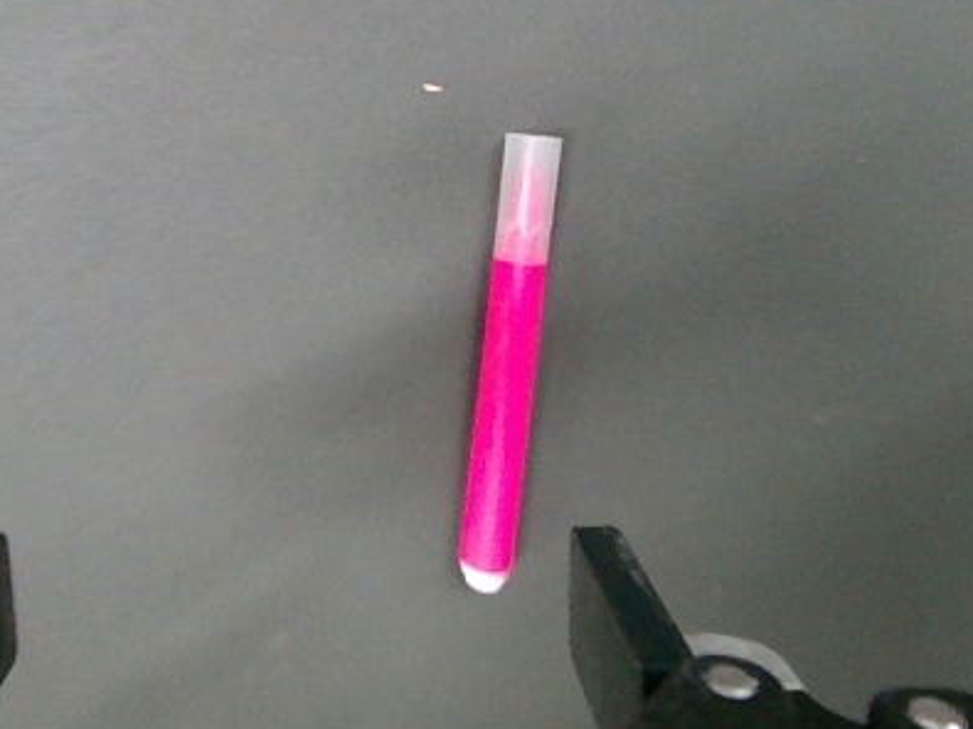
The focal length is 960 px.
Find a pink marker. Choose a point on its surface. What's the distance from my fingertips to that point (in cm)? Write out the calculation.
Where the fingertips would meet: pixel (295, 593), depth: about 16.4 cm
Pink marker: pixel (508, 373), depth: about 27.2 cm
Ahead = object depth - fingertip depth = 27.2 - 16.4 = 10.8 cm
Right of the fingertips: about 5.4 cm
Down from the fingertips: about -2.2 cm
Straight-line distance = sqrt(ahead^2 + right^2 + down^2) = sqrt(10.8^2 + 5.4^2 + (-2.2)^2) = 12.3 cm
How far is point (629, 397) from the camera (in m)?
0.286
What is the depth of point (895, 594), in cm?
29.9
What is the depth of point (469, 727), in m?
0.298
